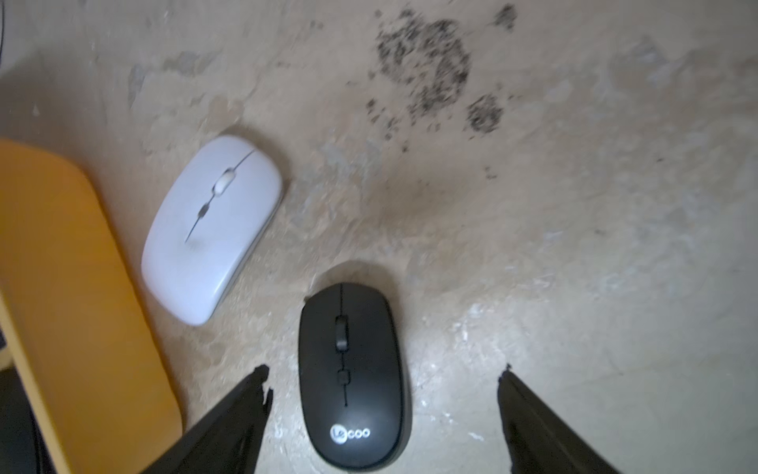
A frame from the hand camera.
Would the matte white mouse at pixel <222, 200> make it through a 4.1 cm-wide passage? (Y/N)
N

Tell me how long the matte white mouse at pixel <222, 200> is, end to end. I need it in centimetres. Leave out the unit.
10.5

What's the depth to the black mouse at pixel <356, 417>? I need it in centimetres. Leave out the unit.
13.6

